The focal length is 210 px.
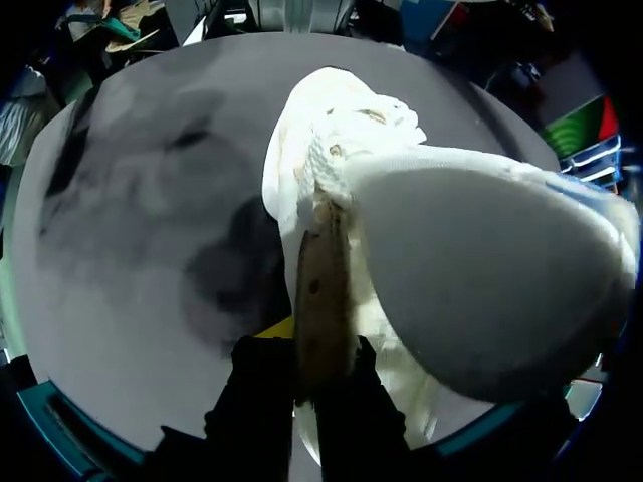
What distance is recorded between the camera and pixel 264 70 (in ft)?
0.58

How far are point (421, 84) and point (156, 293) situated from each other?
39.0cm

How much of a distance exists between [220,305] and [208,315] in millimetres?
15

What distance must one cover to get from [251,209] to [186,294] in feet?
0.29

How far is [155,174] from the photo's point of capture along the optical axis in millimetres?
153

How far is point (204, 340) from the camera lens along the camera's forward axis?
0.476ft

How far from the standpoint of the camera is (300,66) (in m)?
0.18

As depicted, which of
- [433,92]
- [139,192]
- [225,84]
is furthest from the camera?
[433,92]

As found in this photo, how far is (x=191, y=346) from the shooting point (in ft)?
0.47

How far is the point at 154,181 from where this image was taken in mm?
152

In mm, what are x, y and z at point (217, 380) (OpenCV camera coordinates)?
(-84, 122, 142)

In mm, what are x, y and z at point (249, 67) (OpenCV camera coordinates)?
(-74, -199, 176)

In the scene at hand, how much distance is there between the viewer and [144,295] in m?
0.14

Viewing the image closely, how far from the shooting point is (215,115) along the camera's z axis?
0.17 metres

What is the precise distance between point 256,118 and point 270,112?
1.5 centimetres

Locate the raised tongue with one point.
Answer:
(482, 272)

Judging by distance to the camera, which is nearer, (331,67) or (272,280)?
(272,280)

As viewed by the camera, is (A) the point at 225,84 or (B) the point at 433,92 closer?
(A) the point at 225,84

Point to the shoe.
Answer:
[301,152]
